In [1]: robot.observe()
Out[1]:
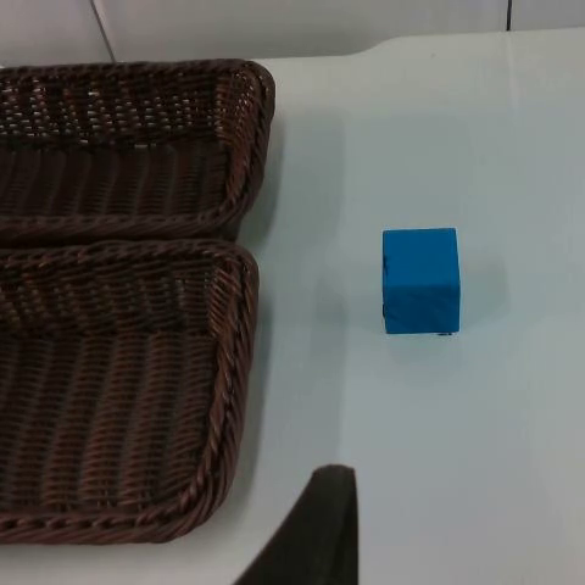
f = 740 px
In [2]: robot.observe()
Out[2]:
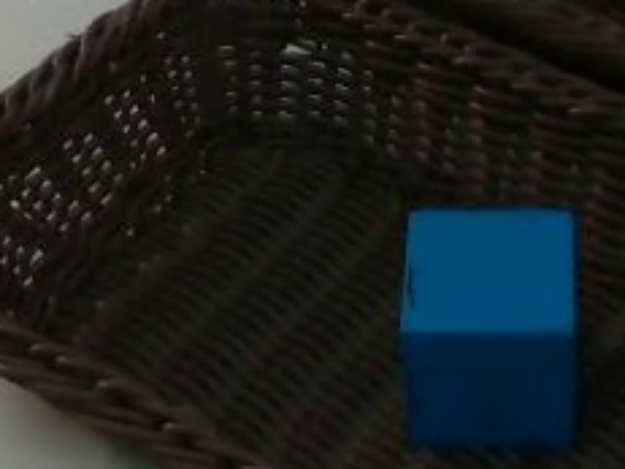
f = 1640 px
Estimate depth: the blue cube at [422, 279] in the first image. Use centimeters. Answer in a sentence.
It's about 45.3 cm away.

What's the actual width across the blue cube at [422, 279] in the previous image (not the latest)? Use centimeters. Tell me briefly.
Probably around 4.8 cm.

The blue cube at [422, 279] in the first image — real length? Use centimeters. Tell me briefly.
Around 6.7 cm, longest side.

